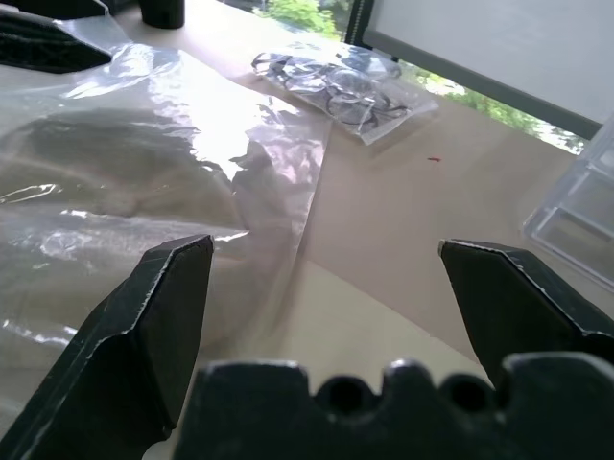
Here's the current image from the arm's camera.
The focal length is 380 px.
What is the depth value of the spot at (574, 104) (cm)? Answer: 60
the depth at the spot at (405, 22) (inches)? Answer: 29
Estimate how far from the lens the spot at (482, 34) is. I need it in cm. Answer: 65
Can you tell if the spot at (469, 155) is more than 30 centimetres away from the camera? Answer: Yep.
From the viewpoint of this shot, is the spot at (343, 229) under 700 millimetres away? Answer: Yep.
